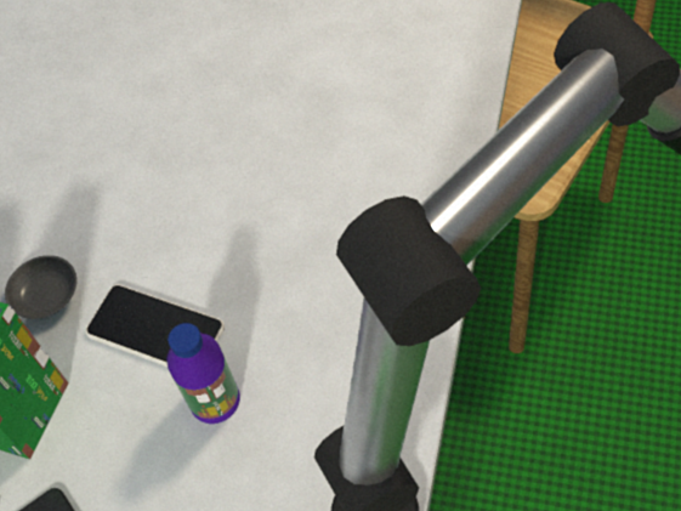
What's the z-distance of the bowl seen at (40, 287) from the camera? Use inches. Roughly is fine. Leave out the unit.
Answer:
46
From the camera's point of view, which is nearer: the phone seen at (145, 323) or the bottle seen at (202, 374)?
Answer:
bottle
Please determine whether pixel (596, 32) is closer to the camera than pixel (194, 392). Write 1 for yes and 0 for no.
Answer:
1
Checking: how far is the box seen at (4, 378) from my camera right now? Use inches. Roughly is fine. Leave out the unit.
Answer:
38
